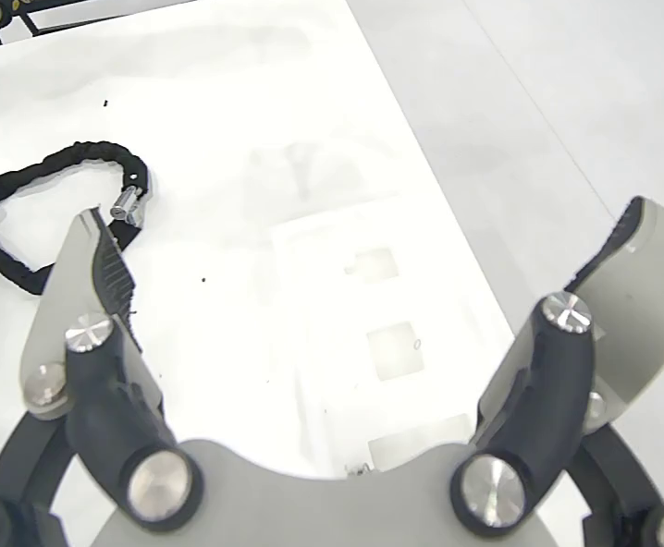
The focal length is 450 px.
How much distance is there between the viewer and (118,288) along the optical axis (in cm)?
10.9

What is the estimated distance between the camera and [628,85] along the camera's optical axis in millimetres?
1307

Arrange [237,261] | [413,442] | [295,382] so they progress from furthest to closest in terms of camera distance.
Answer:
1. [237,261]
2. [295,382]
3. [413,442]

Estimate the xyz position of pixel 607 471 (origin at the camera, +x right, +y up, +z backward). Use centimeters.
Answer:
(5.0, -3.6, -8.4)

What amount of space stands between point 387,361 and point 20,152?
53.5 centimetres

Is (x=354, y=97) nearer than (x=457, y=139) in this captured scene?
Yes

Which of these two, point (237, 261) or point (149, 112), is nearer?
point (237, 261)

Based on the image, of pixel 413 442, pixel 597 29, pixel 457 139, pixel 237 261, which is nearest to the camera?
pixel 413 442

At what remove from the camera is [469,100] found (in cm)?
129.5

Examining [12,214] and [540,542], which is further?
[12,214]

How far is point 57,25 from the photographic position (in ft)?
4.351

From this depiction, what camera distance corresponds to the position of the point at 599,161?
1226 mm

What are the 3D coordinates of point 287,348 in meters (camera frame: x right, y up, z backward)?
(-0.050, -0.078, -0.495)

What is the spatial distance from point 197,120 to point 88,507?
0.444m

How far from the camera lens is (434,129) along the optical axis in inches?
49.72

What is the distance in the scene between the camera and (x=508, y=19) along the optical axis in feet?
4.598

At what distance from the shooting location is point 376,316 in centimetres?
47.0

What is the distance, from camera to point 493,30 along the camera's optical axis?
1.385 metres

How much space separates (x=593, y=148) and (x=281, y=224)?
1.141 meters

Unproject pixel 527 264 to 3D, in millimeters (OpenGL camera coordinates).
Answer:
(499, 20, -1134)

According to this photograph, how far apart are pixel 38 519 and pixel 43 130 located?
64.2 cm

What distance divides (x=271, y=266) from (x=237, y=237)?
5.6 centimetres

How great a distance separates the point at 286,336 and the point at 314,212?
0.148 metres
